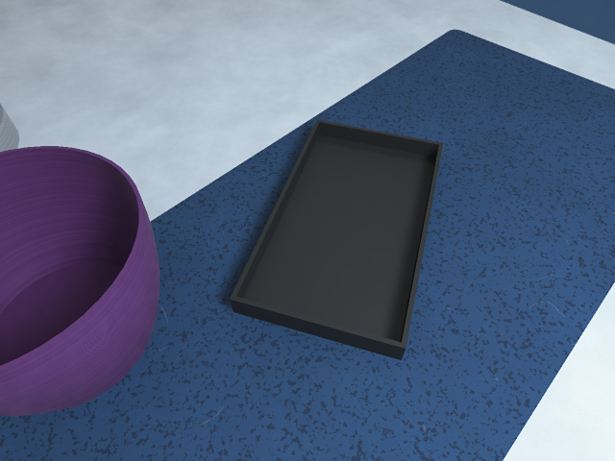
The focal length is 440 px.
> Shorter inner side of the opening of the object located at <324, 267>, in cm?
9.4 centimeters
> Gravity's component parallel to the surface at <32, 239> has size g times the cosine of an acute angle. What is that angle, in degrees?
16°
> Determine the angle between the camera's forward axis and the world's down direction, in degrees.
39°
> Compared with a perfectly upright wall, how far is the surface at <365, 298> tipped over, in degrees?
90°
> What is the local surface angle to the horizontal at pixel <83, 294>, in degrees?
0°
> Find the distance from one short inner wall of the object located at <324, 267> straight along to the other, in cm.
16.5 centimeters
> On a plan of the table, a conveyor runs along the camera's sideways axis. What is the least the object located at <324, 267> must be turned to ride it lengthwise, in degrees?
73°
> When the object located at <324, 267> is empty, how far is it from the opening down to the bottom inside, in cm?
1.2 centimeters
